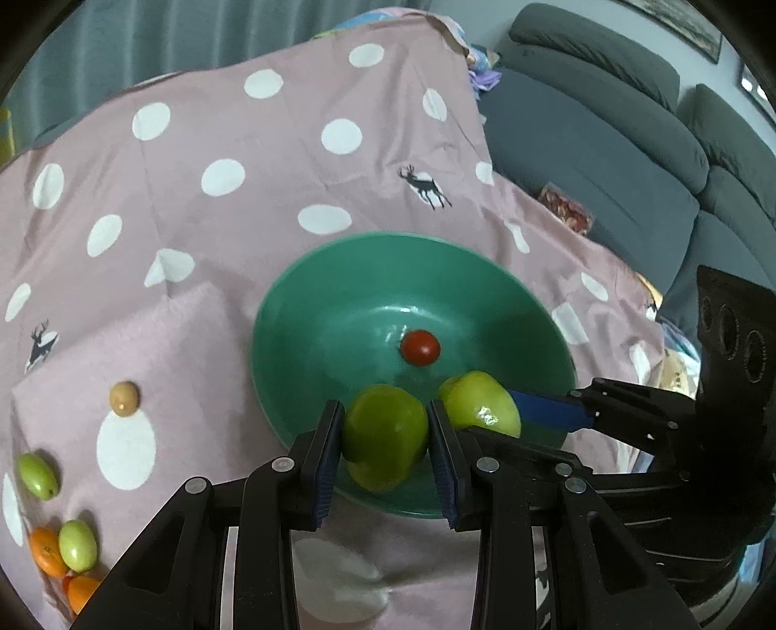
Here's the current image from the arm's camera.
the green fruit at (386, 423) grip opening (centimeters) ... 3.0
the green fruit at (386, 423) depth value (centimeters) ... 9.7
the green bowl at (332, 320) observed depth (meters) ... 0.244
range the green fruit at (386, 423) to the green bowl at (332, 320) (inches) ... 6.2
